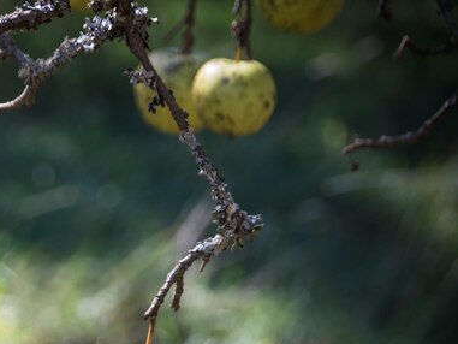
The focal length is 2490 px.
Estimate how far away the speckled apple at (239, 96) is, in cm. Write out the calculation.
Edge pixels: (192, 96), (276, 96)
Actual size ≈ 5.4 cm
Size in pixels = 276 − 192 = 84 px
Distance from the camera = focal length × actual size ÷ size in pixels = 2490 × 5.4 ÷ 84 = 160.1 cm
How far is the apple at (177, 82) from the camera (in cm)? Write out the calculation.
Edge pixels: (170, 48), (170, 134)
Actual size ≈ 5.6 cm
Size in pixels = 134 − 48 = 86 px
Distance from the camera = focal length × actual size ÷ size in pixels = 2490 × 5.6 ÷ 86 = 162.1 cm
